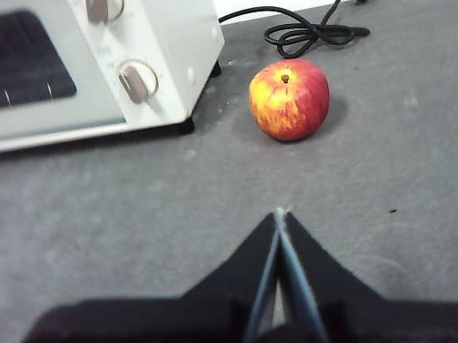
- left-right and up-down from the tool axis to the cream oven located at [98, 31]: Left 0.16m, up 0.04m
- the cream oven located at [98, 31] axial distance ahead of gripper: 0.25m
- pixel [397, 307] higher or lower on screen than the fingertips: Lower
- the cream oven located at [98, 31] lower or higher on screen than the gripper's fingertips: Higher
